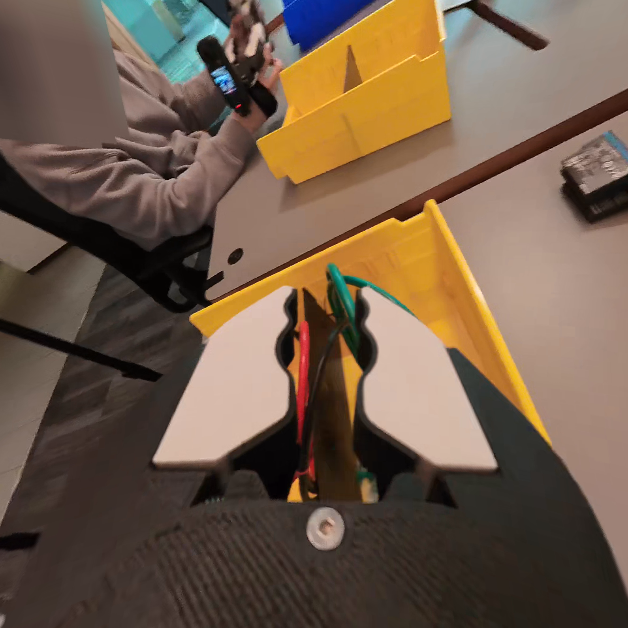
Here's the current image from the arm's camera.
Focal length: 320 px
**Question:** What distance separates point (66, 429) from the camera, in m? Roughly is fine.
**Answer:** 2.02 m.

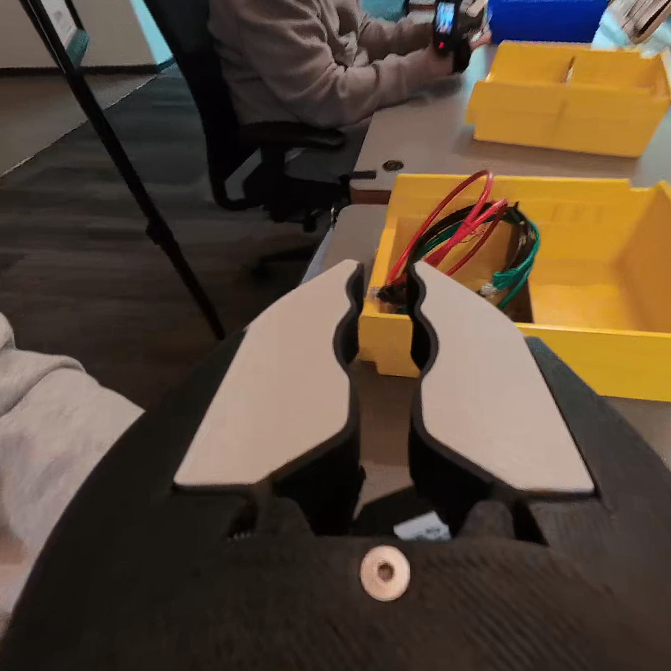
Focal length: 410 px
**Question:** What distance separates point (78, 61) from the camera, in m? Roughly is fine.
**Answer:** 0.59 m.

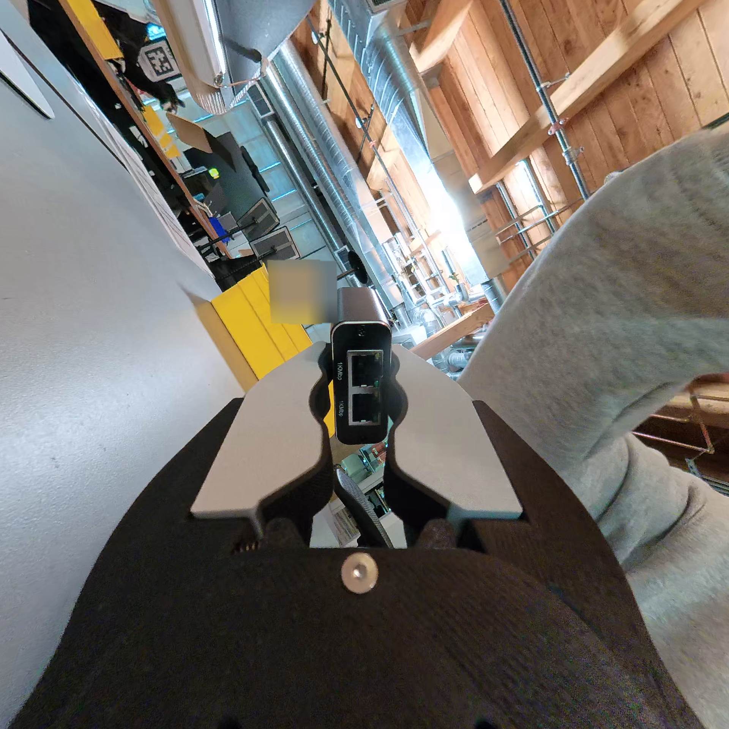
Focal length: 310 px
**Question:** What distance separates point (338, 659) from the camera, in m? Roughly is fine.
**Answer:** 0.04 m.

